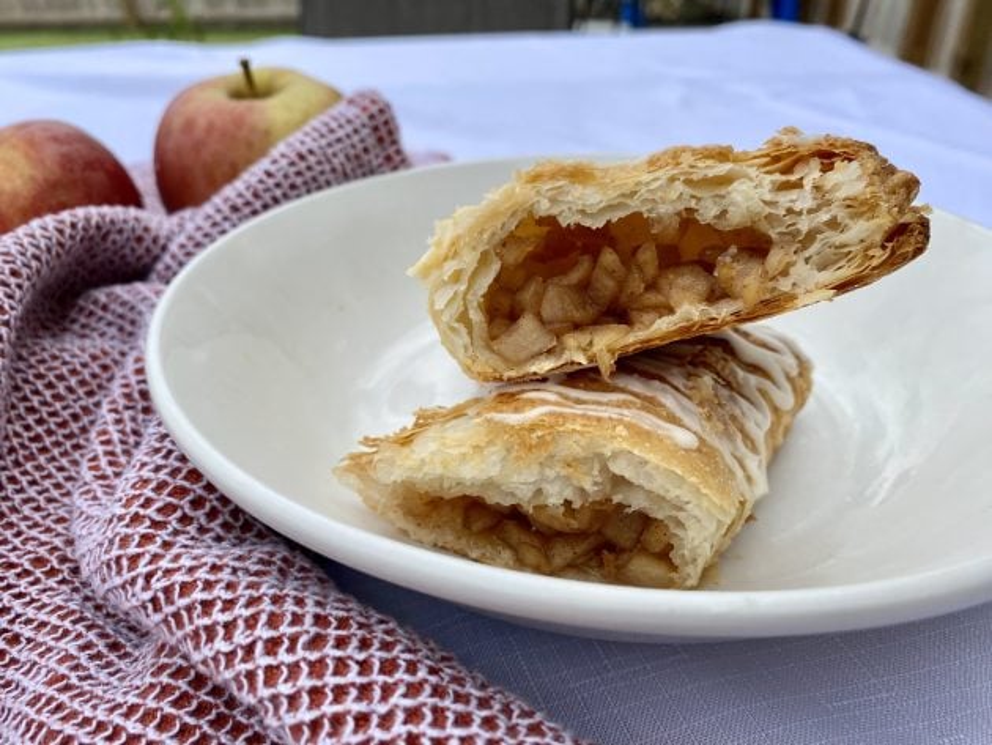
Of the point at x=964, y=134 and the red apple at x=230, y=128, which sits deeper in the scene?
I'd go with the point at x=964, y=134.
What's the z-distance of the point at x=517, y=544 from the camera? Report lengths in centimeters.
Close to 33.6 centimeters.
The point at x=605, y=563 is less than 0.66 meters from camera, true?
Yes.
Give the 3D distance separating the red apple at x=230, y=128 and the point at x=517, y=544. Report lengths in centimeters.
About 24.4 centimeters, straight-line.
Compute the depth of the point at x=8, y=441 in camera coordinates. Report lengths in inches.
I'd say 14.4 inches.
